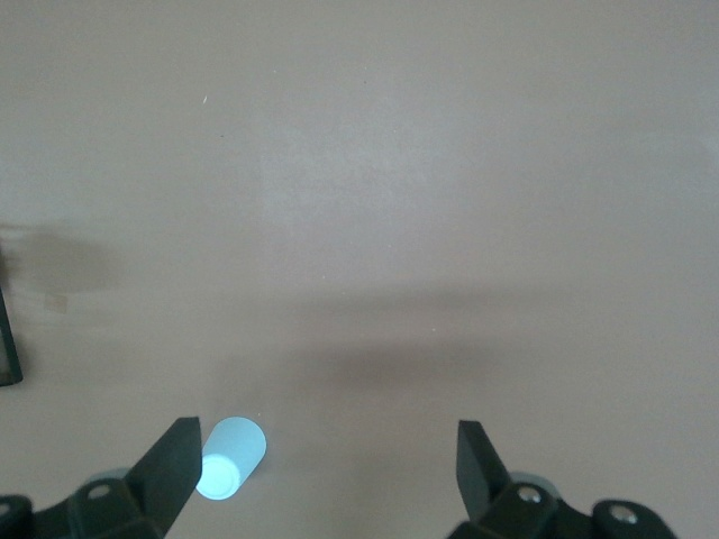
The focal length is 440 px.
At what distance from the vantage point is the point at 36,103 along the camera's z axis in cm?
53.5

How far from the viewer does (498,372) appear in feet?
1.834

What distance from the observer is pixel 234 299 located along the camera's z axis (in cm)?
55.7

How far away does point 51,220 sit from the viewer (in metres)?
0.552

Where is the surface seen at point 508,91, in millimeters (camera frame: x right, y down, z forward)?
(175, -216, 519)

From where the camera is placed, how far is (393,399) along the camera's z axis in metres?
0.567

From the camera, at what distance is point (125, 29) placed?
0.522 metres

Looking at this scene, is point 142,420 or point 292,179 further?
point 142,420

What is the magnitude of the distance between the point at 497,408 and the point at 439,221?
254 mm

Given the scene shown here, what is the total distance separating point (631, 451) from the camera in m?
0.566

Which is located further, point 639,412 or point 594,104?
point 639,412

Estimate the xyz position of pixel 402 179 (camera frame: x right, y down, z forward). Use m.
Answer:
(0.050, -0.113, 0.534)

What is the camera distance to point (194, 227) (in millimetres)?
548

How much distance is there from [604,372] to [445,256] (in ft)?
0.840

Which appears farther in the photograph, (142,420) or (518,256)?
(142,420)

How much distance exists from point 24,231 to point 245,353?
1.065 feet

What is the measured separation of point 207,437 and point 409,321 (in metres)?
0.312

